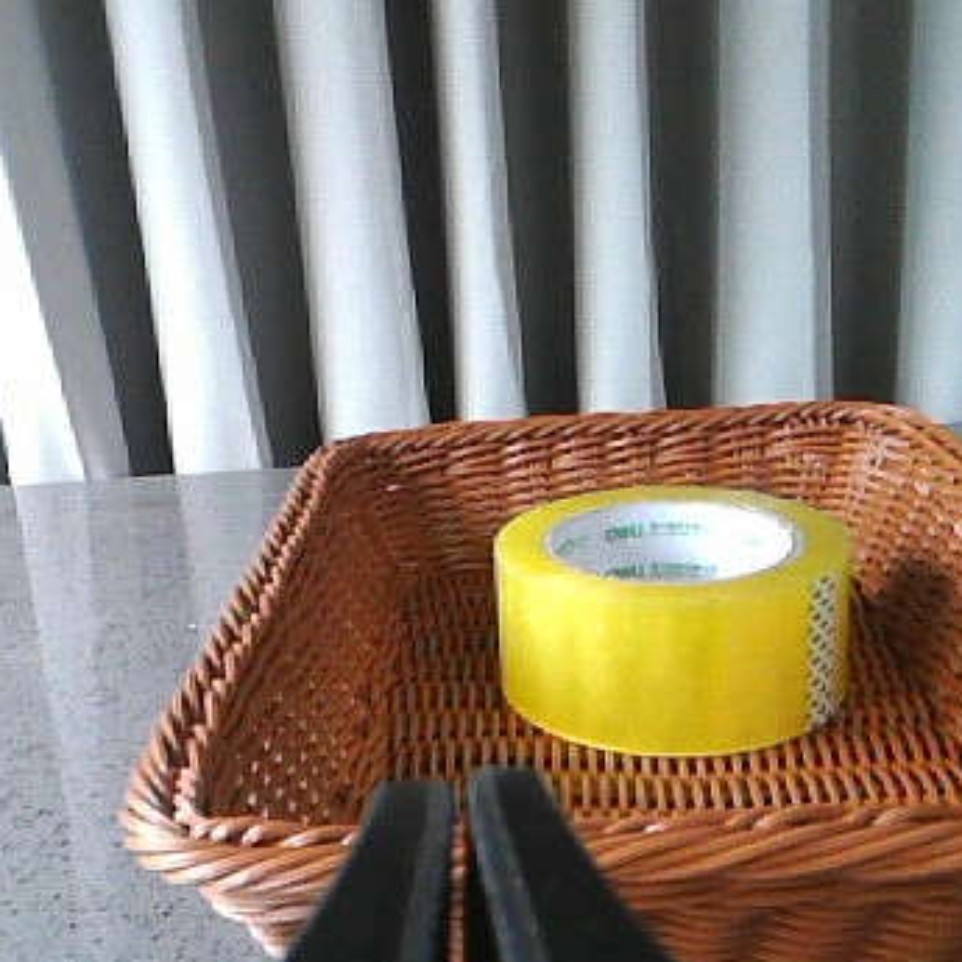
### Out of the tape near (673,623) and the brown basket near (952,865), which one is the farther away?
The tape

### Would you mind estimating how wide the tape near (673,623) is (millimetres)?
Around 104 millimetres

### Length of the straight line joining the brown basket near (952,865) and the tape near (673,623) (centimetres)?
Around 14.5 centimetres

